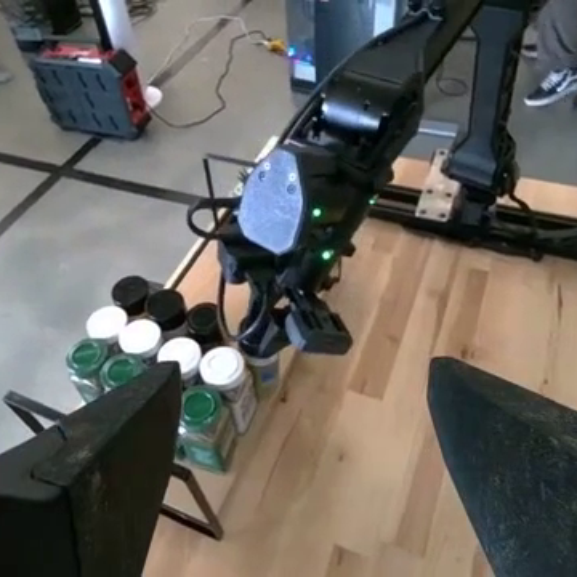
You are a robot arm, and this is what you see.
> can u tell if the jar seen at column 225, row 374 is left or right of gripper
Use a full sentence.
The side of the gripper that the jar seen at column 225, row 374 is on is the left.
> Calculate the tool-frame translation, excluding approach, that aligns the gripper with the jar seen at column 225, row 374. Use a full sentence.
The gripper should go 1.5 in to the left and 7.6 in down.
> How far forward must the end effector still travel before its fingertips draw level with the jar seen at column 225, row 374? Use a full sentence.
The forward distance from the fingertips along the gripper's axis to the jar seen at column 225, row 374 is 14.0 in.
